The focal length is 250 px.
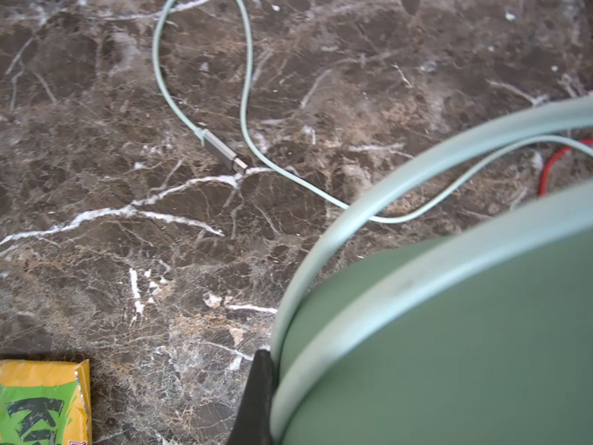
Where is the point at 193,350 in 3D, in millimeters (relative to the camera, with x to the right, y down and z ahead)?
(-93, 107, 216)

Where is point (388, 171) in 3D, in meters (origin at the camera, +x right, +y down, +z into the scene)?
(0.080, -0.042, 0.227)

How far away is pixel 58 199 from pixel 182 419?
0.729 feet

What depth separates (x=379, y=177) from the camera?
226 mm

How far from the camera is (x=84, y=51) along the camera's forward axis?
0.735ft

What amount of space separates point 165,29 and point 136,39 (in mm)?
29

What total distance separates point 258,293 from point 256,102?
0.530 ft

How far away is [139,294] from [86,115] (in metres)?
0.17

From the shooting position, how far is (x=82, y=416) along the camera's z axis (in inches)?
7.85

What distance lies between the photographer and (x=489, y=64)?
0.763 feet

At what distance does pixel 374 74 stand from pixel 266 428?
253mm

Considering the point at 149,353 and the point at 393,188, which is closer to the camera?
the point at 393,188

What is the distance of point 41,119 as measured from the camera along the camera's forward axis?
22.1cm

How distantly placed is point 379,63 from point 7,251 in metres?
0.38

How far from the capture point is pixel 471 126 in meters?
0.23

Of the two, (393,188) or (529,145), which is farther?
(529,145)

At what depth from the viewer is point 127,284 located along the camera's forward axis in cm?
21.7

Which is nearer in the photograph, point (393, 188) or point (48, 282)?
point (393, 188)

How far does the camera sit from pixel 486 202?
0.747ft

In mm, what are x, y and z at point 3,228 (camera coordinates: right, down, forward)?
(-282, 5, 216)

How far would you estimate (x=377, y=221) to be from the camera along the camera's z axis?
0.23 meters
